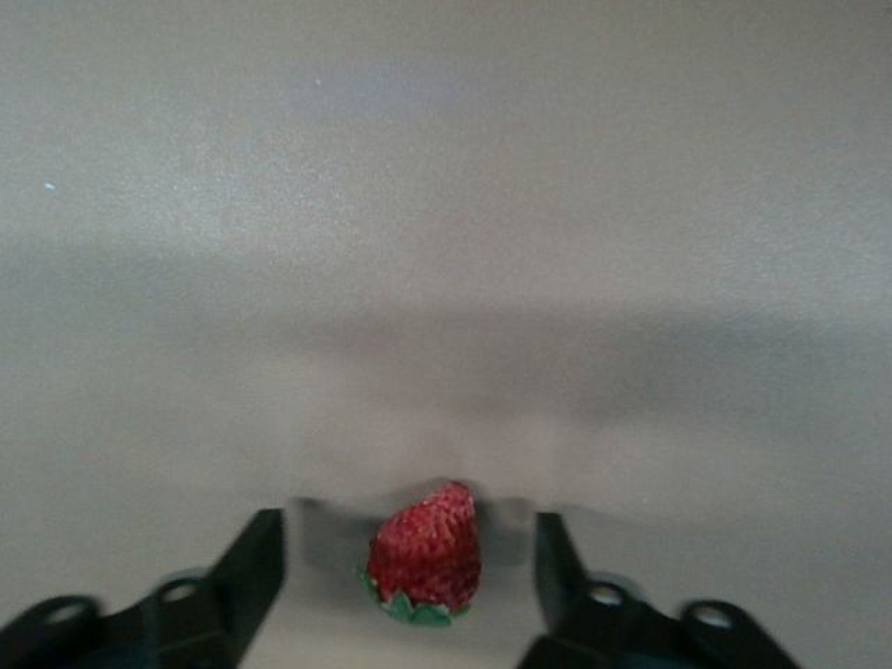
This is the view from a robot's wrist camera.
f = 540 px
How far should the jaws open to grab the small strawberry at (420, 574)? Report lengths in mm. Reply in plain English. The small strawberry at (420, 574) has a width of 32 mm.
Give me the depth of the small strawberry at (420, 574). Report lengths in mm. Reply in plain English. The small strawberry at (420, 574) lies at roughly 140 mm from the camera.
